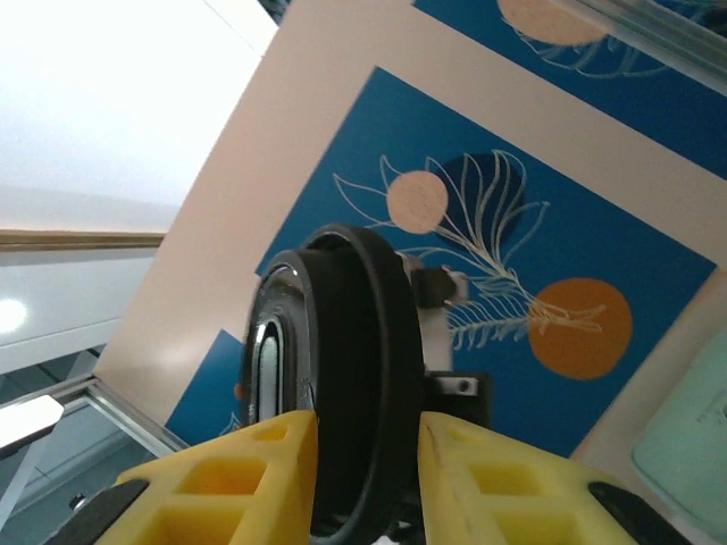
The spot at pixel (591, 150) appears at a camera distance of 68.5 centimeters.
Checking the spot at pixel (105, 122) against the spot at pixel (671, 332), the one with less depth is the spot at pixel (671, 332).
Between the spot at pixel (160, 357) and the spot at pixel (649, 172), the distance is 90.2 centimeters.
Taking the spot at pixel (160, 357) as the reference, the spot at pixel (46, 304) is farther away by 139.1 centimeters.
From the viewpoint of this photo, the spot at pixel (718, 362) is 60.0 centimeters away.
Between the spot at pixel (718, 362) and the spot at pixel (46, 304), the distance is 266.1 centimeters.
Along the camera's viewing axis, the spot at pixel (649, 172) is 67.1 centimeters out.
